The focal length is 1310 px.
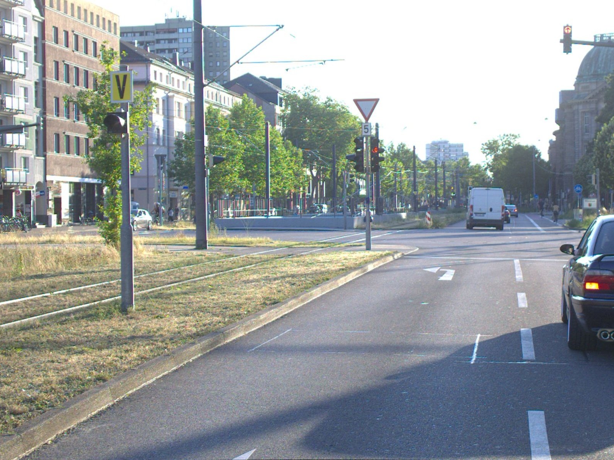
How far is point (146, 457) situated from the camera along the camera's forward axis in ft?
25.7

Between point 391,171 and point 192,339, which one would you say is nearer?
point 192,339

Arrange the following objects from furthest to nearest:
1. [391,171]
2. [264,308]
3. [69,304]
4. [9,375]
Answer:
[391,171] > [69,304] > [264,308] > [9,375]

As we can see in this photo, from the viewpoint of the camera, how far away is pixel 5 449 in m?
7.44

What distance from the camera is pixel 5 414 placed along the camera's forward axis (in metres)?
8.73

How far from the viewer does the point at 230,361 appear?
12.3 meters

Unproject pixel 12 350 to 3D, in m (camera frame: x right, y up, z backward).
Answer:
(-2.82, -1.15, -12.60)

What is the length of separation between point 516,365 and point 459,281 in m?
11.8

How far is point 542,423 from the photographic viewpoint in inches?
361

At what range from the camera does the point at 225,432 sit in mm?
8715

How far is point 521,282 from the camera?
24.0 m

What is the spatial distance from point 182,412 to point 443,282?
1477cm

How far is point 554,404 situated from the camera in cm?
1004

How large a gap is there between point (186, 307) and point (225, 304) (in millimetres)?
622

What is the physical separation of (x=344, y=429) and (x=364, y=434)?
0.22 m

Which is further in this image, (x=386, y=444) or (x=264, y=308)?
(x=264, y=308)

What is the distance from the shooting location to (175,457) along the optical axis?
308 inches

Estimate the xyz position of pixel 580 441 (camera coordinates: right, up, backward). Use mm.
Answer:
(1768, -1356, -8493)

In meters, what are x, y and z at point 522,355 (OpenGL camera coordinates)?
(2.15, -1.24, -13.07)

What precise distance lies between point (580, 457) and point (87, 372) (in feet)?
15.1

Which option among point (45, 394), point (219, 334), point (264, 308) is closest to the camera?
point (45, 394)

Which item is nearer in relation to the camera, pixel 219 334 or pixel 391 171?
pixel 219 334

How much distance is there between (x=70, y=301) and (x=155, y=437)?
1208 cm
